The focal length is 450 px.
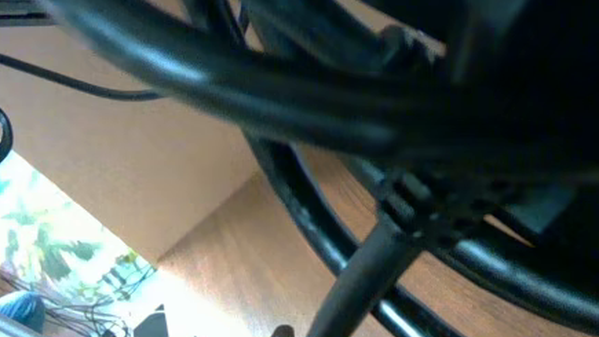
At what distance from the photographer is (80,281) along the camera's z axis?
2.364 m

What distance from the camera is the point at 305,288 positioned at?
0.652m

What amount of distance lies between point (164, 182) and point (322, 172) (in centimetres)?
34.9

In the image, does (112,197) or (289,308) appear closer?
(289,308)

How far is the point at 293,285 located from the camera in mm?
669

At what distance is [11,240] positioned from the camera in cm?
213.3

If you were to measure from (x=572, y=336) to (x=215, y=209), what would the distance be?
30.46 inches

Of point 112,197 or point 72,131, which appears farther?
point 112,197

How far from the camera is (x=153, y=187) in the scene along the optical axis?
0.963 meters

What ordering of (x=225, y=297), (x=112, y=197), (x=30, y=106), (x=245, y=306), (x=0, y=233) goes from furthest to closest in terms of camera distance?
(x=0, y=233), (x=112, y=197), (x=30, y=106), (x=225, y=297), (x=245, y=306)

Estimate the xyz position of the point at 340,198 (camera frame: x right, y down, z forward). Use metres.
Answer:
(0.071, 0.052, 0.764)

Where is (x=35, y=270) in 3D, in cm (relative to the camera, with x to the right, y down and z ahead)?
(-131.7, 50.9, 223.8)

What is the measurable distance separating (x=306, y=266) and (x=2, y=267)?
6.858 feet

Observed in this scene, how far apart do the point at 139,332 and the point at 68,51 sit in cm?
52.9

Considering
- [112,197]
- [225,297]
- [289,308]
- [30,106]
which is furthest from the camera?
[112,197]

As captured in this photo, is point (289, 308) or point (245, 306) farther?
point (245, 306)

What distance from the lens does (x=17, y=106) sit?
2.699ft

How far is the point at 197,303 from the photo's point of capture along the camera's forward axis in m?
0.787

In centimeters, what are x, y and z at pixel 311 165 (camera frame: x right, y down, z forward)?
(2.6, -0.5, 91.3)

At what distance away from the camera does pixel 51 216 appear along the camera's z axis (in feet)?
7.096

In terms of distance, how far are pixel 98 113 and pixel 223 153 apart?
259mm

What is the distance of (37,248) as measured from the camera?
2.202 metres

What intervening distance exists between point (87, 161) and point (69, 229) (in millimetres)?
1544
